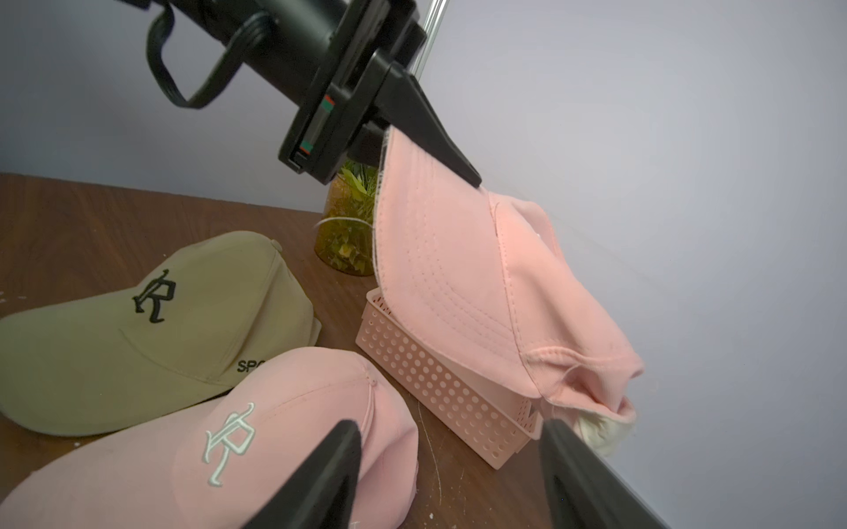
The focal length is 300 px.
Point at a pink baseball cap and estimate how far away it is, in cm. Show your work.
Location: (481, 287)
Edge pixels: (375, 212), (641, 372)
Span in the image = √((641 - 375)² + (372 - 212)²) = 310 px
True span ≈ 16.3 cm
Distance = focal length · true span / span in the image = 300 · 16.3 / 310 = 15.8 cm
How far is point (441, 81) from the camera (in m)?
0.73
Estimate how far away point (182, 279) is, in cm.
31.9
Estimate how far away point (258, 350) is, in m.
0.33
